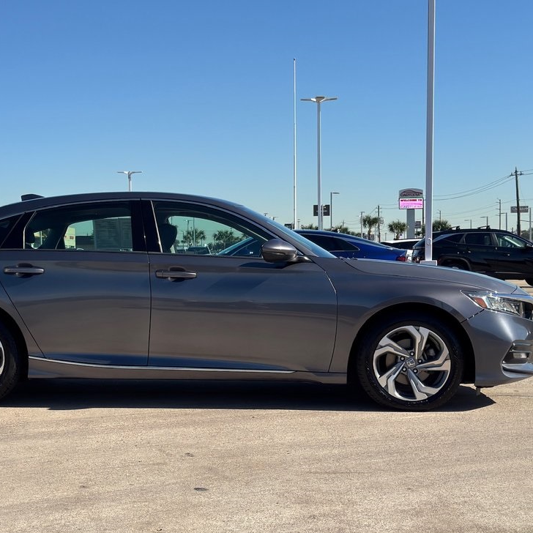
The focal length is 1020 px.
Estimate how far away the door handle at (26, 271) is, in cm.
654.0
